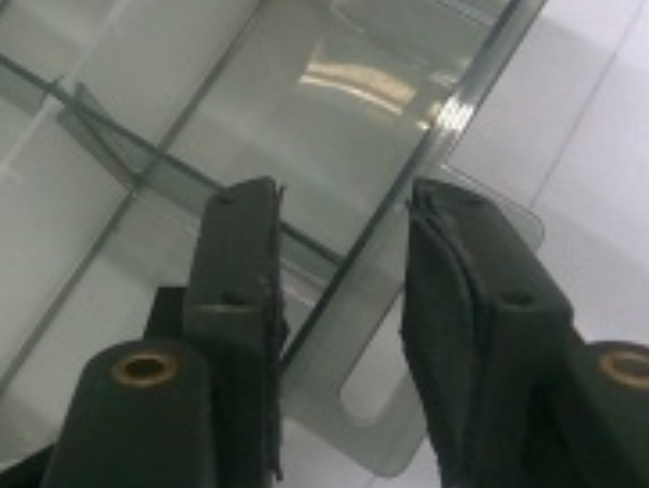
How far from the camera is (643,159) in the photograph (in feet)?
0.481

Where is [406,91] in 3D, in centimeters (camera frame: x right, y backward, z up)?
(1.6, -15.2, 3.0)

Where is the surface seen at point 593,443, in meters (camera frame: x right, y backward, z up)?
(0.022, -0.066, -0.016)

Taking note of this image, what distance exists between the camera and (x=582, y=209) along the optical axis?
0.145m

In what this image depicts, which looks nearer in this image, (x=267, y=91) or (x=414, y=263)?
(x=414, y=263)

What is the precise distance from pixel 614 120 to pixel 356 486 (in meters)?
0.082

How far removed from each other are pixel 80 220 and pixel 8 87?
0.101 ft

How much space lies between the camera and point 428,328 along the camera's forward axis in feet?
0.300

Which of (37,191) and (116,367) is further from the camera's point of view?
(37,191)

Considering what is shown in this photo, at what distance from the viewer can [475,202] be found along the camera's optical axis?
0.311ft

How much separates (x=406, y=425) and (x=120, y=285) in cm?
5.8

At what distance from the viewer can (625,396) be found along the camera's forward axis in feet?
0.224

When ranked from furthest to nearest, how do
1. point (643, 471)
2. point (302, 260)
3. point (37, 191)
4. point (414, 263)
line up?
point (302, 260)
point (37, 191)
point (414, 263)
point (643, 471)

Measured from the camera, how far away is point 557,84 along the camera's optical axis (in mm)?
151

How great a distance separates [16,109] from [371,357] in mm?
86

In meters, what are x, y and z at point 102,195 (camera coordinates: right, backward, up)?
(-0.040, -0.138, 0.009)

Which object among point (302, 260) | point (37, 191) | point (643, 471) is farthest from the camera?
point (302, 260)

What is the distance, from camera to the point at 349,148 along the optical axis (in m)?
0.150

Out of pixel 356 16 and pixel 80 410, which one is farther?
pixel 356 16

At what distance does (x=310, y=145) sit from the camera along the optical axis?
0.150 metres

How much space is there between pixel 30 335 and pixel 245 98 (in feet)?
0.200

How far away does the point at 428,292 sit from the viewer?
0.091 meters

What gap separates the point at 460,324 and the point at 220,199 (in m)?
0.034
